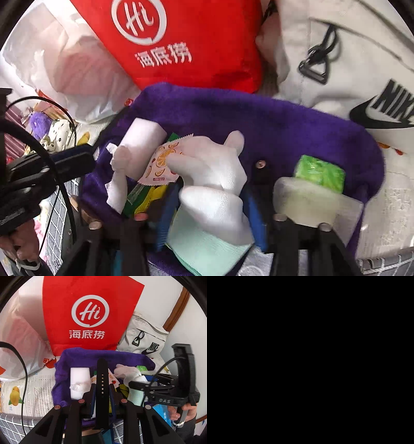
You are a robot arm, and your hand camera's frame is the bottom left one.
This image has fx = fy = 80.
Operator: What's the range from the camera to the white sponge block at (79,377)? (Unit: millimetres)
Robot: 186 mm.
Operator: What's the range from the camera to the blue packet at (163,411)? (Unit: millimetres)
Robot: 160 mm.
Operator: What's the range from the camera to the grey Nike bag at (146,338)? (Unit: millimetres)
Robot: 268 mm.
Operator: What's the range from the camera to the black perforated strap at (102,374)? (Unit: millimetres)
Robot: 136 mm.
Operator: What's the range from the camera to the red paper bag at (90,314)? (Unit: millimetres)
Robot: 153 mm.
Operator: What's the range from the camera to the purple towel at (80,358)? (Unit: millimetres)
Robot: 237 mm.
